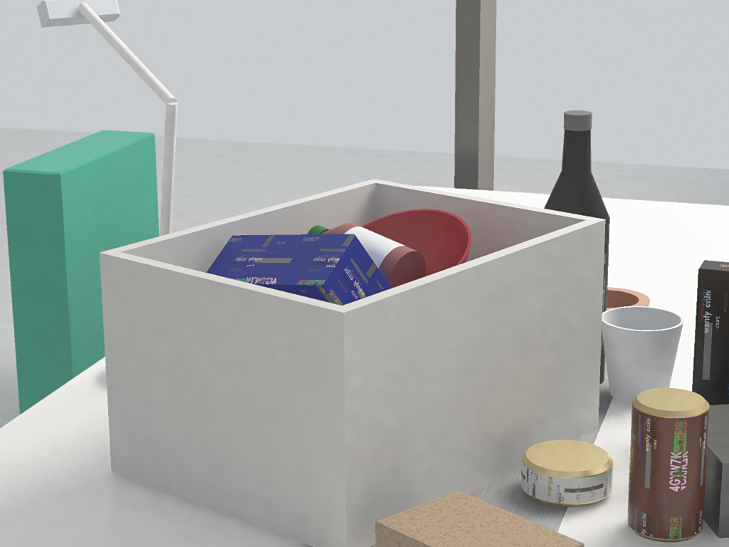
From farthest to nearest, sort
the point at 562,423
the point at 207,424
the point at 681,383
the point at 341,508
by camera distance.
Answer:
the point at 681,383, the point at 562,423, the point at 207,424, the point at 341,508

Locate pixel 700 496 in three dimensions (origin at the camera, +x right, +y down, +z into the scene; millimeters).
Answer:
(293, 194, 1401)

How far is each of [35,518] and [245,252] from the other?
31.6 cm

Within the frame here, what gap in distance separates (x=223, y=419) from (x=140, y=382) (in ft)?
0.358

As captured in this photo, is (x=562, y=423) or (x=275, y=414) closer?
(x=275, y=414)

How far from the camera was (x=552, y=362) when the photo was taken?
1.577 m

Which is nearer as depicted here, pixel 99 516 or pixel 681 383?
pixel 99 516

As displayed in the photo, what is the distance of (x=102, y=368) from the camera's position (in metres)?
1.856

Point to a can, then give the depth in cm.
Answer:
(668, 464), 138.0 cm

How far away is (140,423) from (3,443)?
0.659 feet

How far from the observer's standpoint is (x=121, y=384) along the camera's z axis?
4.987 ft

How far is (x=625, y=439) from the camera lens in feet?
5.368

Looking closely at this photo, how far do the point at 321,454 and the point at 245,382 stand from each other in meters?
0.099

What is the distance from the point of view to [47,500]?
59.04 inches

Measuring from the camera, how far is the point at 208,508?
1.479m

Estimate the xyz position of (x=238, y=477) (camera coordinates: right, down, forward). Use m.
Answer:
(-0.112, 0.182, 1.440)

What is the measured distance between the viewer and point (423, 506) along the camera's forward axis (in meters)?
1.362

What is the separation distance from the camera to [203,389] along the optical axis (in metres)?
1.445
